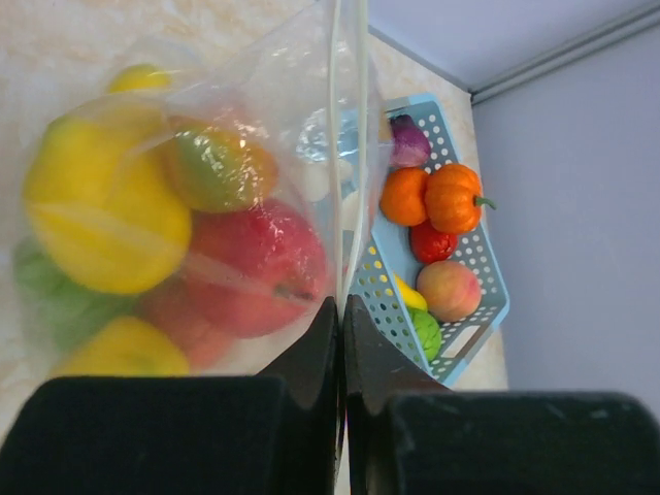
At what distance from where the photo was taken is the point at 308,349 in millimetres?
98

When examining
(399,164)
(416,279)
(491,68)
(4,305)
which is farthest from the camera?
(491,68)

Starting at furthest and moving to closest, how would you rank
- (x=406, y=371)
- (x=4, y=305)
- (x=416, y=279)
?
1. (x=416, y=279)
2. (x=4, y=305)
3. (x=406, y=371)

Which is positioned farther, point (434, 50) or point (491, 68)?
point (491, 68)

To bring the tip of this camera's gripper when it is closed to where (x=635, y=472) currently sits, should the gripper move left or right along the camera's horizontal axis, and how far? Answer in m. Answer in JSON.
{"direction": "right", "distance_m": 0.016}

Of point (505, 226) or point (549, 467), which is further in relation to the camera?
point (505, 226)

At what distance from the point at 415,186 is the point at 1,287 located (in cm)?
40.0

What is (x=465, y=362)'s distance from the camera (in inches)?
18.85

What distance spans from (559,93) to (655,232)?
28.0 centimetres

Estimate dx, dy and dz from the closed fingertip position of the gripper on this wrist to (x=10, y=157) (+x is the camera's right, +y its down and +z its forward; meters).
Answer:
(-0.221, -0.081, 0.157)

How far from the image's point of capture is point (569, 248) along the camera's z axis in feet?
2.335

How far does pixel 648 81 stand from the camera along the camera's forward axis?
0.646 meters

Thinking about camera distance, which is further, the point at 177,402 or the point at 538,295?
the point at 538,295

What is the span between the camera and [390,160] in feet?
1.713

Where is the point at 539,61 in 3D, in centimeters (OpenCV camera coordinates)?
(36.0, -32.0, 74.7)

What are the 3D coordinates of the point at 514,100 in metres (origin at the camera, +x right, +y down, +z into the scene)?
(0.338, -0.270, 0.803)

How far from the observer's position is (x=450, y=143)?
0.553 meters

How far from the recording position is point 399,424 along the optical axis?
3.4 centimetres

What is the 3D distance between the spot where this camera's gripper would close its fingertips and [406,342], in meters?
0.313

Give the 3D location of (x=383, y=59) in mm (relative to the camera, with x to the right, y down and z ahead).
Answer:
(76, -269, 633)

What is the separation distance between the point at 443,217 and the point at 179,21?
1.097ft

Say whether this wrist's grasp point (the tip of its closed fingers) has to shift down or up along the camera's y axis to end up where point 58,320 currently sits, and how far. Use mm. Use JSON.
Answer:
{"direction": "down", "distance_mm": 29}

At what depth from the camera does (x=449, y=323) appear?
0.572m

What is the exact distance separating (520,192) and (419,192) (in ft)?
1.155

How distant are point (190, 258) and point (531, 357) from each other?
691mm

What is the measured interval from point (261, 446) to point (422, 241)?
54.2 cm

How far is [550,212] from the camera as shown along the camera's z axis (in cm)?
74.1
